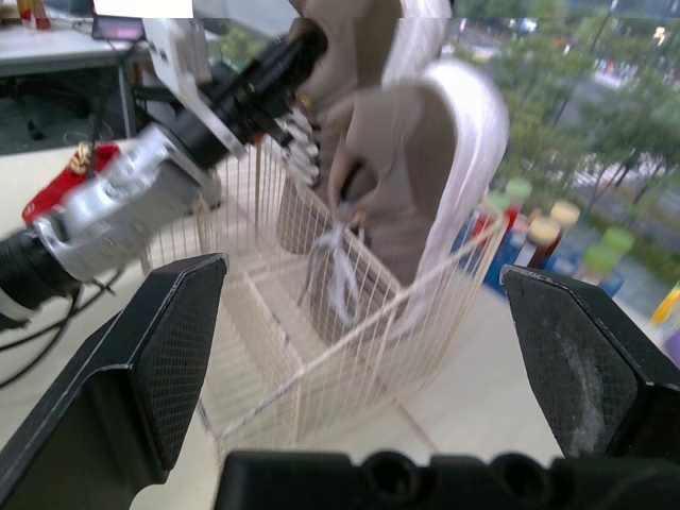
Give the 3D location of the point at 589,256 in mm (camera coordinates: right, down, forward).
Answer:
(324, 1, 535)

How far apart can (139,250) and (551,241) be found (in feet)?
1.46

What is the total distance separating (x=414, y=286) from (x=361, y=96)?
0.13m

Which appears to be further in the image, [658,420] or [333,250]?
[333,250]

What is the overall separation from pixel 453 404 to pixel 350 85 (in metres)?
0.31

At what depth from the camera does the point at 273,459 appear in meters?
0.05

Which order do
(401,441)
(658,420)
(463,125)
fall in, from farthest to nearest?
(401,441) → (463,125) → (658,420)

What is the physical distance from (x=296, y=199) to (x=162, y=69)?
16.5 cm

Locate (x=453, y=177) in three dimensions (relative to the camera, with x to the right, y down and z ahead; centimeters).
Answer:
(7.0, -4.8, 25.8)

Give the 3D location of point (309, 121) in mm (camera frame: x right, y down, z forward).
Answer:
(-24, -105, 323)

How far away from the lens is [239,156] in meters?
0.32

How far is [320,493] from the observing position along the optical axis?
4.4 cm

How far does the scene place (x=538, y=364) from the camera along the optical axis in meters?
0.09

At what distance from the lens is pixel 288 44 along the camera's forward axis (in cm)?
30.3

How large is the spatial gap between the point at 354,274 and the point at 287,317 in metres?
0.18

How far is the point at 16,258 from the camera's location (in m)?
0.28

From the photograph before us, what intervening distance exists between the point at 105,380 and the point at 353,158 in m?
0.23

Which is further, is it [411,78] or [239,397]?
[239,397]

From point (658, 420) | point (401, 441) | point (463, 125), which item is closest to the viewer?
point (658, 420)

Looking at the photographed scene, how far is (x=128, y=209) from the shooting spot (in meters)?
0.29

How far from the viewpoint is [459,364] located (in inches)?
17.27

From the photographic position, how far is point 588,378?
0.07 metres

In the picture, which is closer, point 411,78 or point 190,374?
point 190,374
